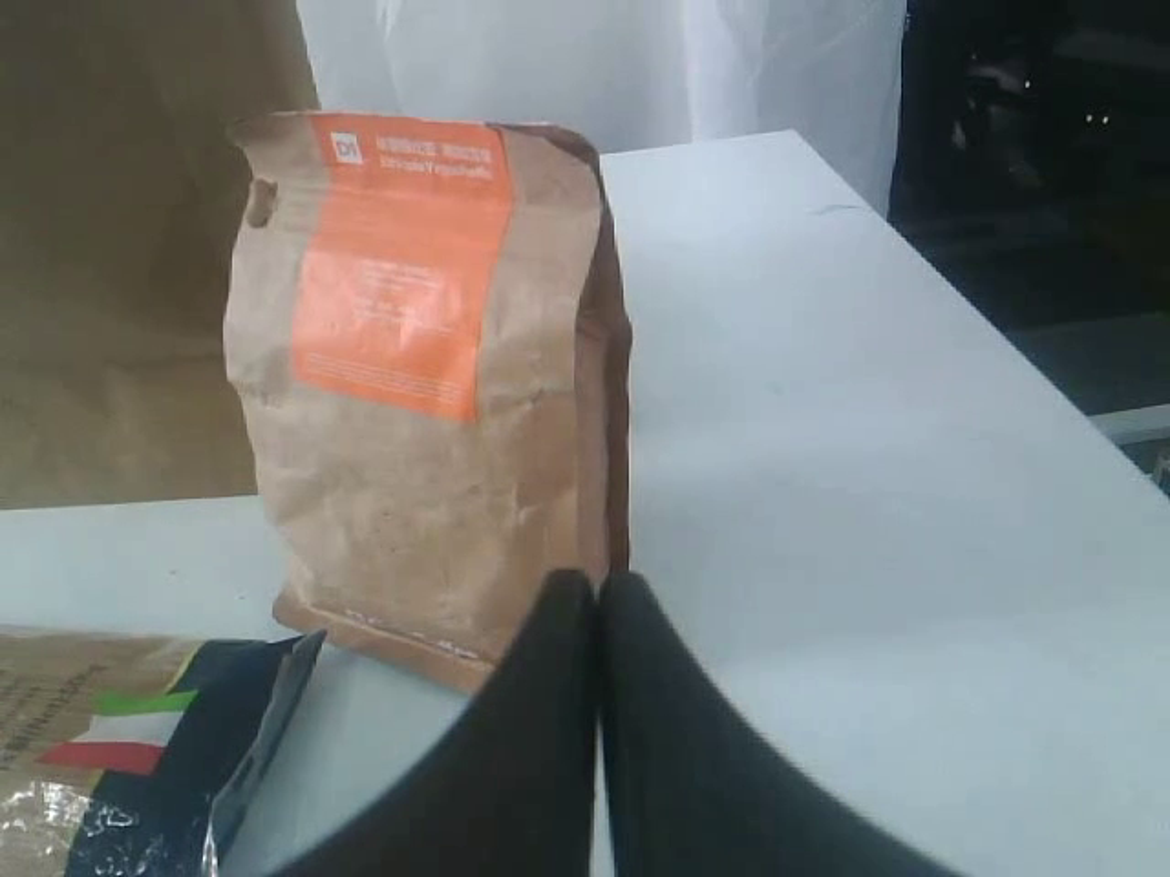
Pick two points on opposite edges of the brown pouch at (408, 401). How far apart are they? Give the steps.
True size ~ 13.4 cm
Edge pixels: (241, 400), (627, 403)
Apparent size = sqrt((627 - 241)**2 + (403 - 400)**2) = 386 px
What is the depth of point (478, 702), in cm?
8.3
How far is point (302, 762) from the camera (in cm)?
31.5
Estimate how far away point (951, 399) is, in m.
0.425
